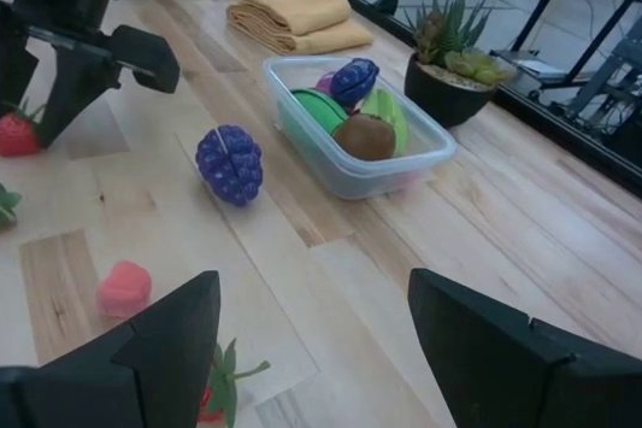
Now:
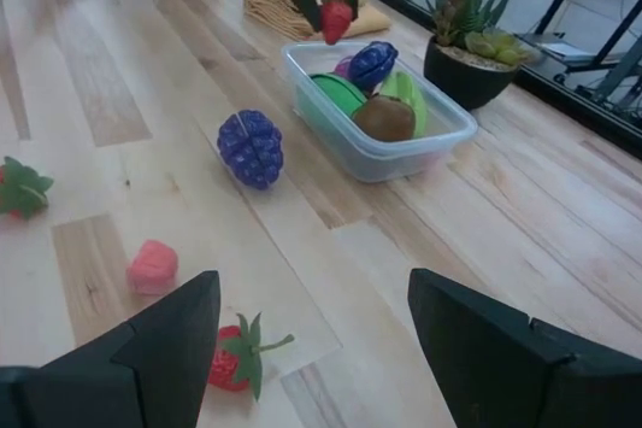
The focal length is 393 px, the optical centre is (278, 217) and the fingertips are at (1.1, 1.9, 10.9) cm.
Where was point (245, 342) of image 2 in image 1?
[220, 370]
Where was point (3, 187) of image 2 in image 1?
out of view
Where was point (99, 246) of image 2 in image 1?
[69, 266]
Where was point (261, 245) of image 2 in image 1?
[240, 265]
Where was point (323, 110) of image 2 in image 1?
[304, 126]
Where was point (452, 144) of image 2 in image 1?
[432, 163]
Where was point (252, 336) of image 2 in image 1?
[226, 364]
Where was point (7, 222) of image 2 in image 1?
out of view
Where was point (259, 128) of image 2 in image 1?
[239, 144]
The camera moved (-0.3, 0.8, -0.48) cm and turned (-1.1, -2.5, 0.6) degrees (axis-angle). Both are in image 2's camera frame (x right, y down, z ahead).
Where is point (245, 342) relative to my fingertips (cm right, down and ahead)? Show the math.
Same point in image 1: (220, 370)
Lens distortion: small
Without the rotation = (220, 370) rotated by (1.1, 2.5, -0.6) degrees = (239, 361)
Disparity in y = 361 - 342 = 19 px
Pixels from centre = 361 - 217 = 144 px
Depth = (focal length × move down - pixels from centre × move ahead) / disparity = (393 × 0.8 - 144 × (-0.48)) / 19 = (314.4 - (-69.12)) / 19 = 383.52 / 19 = 20.2 cm
Right of the camera = (x - centre x) × depth / focal length = (245 - 278) × 20.2 / 393 = -1.7 cm
Down from the camera = (y - centre y) × depth / focal length = (342 - 217) × 20.2 / 393 = 6.4 cm
From the fingertips = (right, down, depth) - fingertips = (-1.7, 6.4, 20.2) - (1.1, 1.9, 10.9) = (-2.8, 4.5, 9.3) cm
Is that point where the fingertips would close? no
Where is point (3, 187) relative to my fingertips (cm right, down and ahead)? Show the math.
Same point in image 1: out of view, so can't triangulate
Depth by eye ≈ 23.8 cm
Right of the camera ≈ -16.9 cm
Down from the camera ≈ -1.9 cm
From the fingertips = (right, down, depth) - fingertips = (-16.9, -1.9, 23.8) - (1.1, 1.9, 10.9) = (-18.0, -3.8, 12.9) cm
Is that point where the fingertips would close? no
